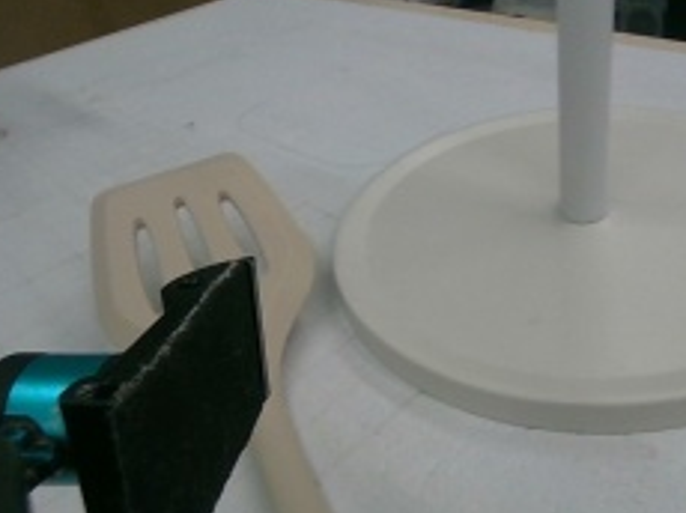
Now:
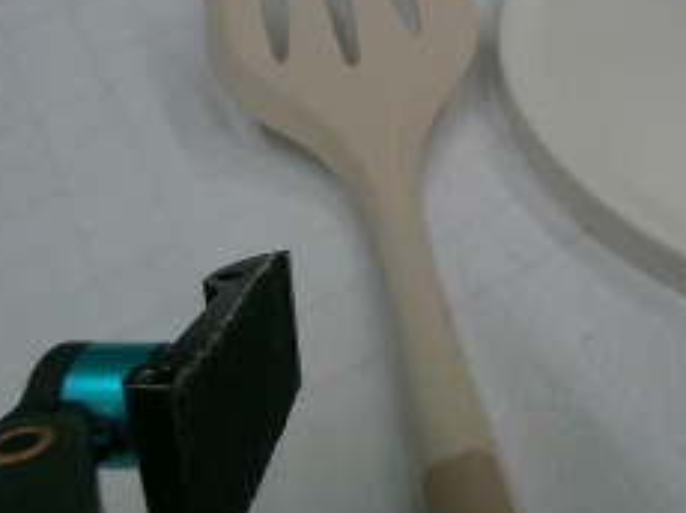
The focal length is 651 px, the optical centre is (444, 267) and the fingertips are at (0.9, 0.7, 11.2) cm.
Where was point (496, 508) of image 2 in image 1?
out of view
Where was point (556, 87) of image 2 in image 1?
[380, 291]
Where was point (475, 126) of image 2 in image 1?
[326, 333]
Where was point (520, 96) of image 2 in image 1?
[353, 303]
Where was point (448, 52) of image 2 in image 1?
[294, 279]
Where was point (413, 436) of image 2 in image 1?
out of view
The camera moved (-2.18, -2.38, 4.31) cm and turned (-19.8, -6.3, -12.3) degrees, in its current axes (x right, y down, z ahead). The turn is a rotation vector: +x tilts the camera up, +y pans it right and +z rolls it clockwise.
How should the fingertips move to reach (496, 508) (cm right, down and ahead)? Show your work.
In image 1: out of view, so can't triangulate
Depth ≈ 12.2 cm
Right of the camera = (x − centre x) × depth ÷ focal length = (496 − 444) × 12.2 ÷ 651 = 1.0 cm
Down from the camera = (y − centre y) × depth ÷ focal length = (508 − 267) × 12.2 ÷ 651 = 4.5 cm
Offset = (right, down, depth) − fingertips = (1.0, 4.5, 12.2) − (0.9, 0.7, 11.2) = (0.1, 3.8, 1.0) cm
Would closing now pinch that exact spot? no
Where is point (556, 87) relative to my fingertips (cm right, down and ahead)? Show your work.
In image 1: (380, 291)
Lens distortion: small
Corrected for the turn = (380, 291) rotated by (19.8, 6.3, 12.3) degrees = (472, 54)
Disparity in x = 472 − 556 = -84 px
Pixels from centre = 472 − 444 = 28 px
Depth = (focal length × move right − pixels from centre × move ahead) ÷ disparity = (651 × (-2.18) − 28 × 4.31) ÷ (-84) = (-1419.18 − 120.68) ÷ (-84) = -1539.86 ÷ (-84) = 18.3 cm
Right of the camera = (x − centre x) × depth ÷ focal length = (556 − 444) × 18.3 ÷ 651 = 3.1 cm
Down from the camera = (y − centre y) × depth ÷ focal length = (87 − 267) × 18.3 ÷ 651 = -5.1 cm
Offset = (right, down, depth) − fingertips = (3.1, -5.1, 18.3) − (0.9, 0.7, 11.2) = (2.2, -5.8, 7.1) cm
Would closing now pinch that exact spot? no
